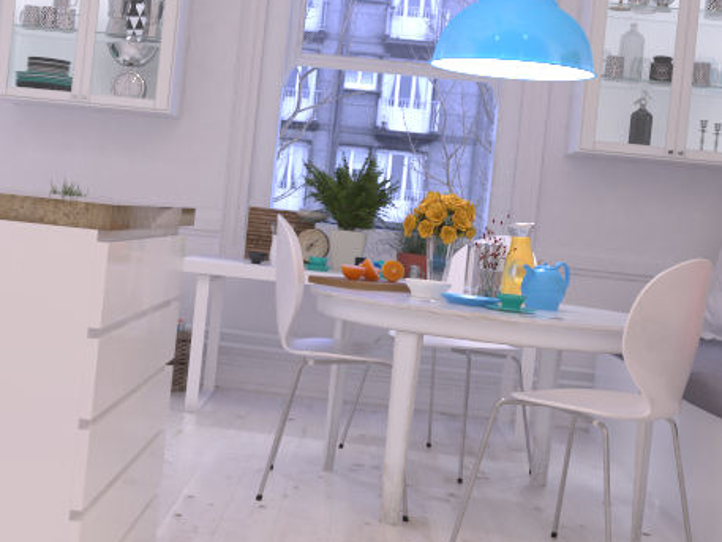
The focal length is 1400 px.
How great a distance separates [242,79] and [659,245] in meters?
2.07

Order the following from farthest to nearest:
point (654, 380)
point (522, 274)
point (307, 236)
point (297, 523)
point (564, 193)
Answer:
1. point (564, 193)
2. point (307, 236)
3. point (522, 274)
4. point (297, 523)
5. point (654, 380)

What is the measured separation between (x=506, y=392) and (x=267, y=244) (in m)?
1.24

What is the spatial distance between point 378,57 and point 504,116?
2.18ft

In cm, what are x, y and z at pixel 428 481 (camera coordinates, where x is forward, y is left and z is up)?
(480, -22, -70)

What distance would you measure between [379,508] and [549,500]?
2.35 ft

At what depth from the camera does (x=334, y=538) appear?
3.80 metres

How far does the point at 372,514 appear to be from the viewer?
13.7 ft

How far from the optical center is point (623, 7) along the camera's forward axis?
243 inches

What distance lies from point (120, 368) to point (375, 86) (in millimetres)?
7467

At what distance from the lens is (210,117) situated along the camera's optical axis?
6.59 meters

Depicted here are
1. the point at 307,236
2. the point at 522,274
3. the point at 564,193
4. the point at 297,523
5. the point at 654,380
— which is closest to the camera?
the point at 654,380

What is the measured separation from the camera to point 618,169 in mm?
6594

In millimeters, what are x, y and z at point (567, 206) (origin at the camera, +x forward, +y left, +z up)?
(6601, -948, 303)

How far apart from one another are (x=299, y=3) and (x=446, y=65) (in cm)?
188

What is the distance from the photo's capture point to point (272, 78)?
21.7 ft

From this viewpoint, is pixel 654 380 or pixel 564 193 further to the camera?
pixel 564 193

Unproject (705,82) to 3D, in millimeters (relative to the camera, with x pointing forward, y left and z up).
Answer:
(6185, -1473, 814)

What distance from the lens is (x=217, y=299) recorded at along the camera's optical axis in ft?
20.6

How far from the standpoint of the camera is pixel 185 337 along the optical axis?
624 cm

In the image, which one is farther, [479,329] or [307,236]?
[307,236]

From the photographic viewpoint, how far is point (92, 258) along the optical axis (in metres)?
2.35

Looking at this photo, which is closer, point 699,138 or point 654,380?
point 654,380
